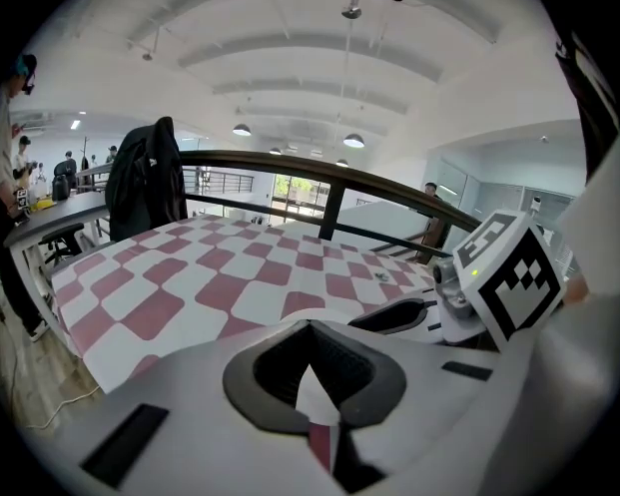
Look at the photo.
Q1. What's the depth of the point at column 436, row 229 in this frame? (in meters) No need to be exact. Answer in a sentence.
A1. The camera is separated from the point at column 436, row 229 by 1.80 meters.

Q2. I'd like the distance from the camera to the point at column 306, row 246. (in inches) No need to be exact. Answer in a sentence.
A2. The camera is separated from the point at column 306, row 246 by 18 inches.

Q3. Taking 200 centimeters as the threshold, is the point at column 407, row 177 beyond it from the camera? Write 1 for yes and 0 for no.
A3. 1

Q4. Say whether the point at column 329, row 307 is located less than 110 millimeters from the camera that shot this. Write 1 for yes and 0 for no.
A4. 0

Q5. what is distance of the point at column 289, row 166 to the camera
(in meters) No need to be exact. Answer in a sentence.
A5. From the lens, the point at column 289, row 166 is about 0.53 meters away.

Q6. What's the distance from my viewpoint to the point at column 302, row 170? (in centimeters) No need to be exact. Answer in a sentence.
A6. The point at column 302, row 170 is at a depth of 54 centimeters.

